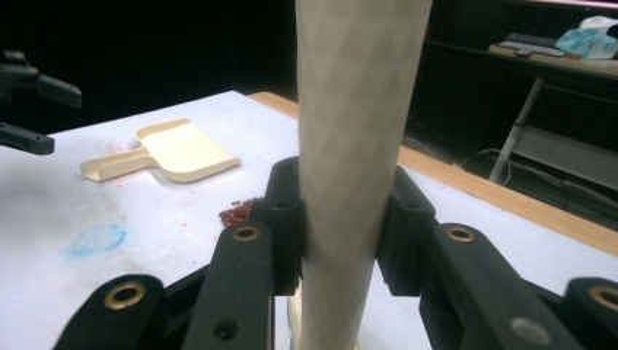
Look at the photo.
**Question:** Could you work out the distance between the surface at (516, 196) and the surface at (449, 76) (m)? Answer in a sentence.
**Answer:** The straight-line distance between the surface at (516, 196) and the surface at (449, 76) is 1.454 m.

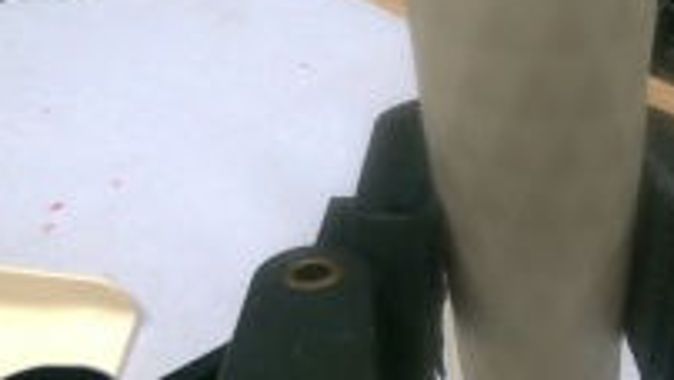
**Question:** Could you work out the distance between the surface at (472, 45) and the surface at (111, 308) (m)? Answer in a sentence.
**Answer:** The straight-line distance between the surface at (472, 45) and the surface at (111, 308) is 0.228 m.

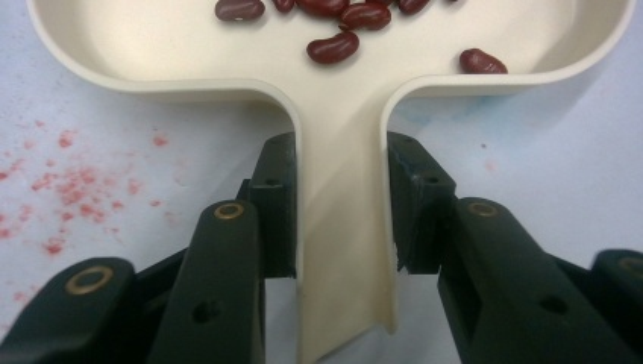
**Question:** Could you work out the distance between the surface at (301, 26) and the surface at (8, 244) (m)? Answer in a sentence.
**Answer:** The straight-line distance between the surface at (301, 26) and the surface at (8, 244) is 0.125 m.

